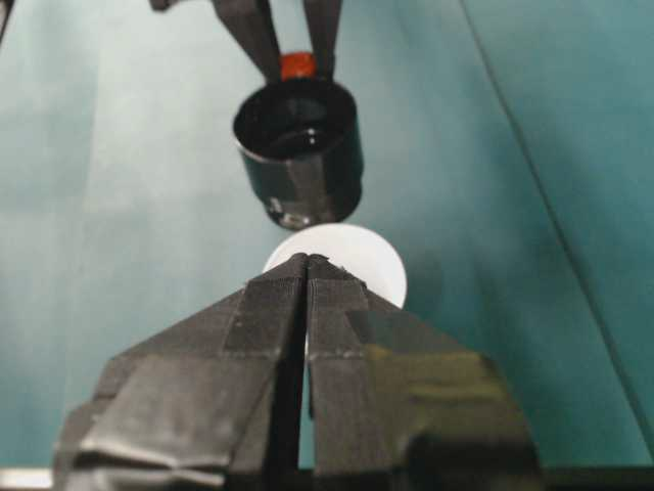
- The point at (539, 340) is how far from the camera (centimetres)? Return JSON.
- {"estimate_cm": 38.4}
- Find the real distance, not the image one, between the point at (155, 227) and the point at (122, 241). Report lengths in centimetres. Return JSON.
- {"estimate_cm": 2.7}
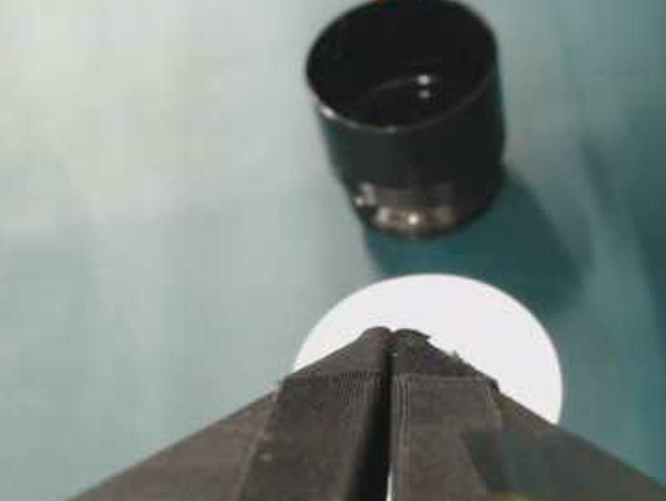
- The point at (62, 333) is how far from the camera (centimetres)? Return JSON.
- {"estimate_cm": 46.9}
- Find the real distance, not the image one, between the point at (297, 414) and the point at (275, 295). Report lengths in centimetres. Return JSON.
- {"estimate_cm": 37.2}
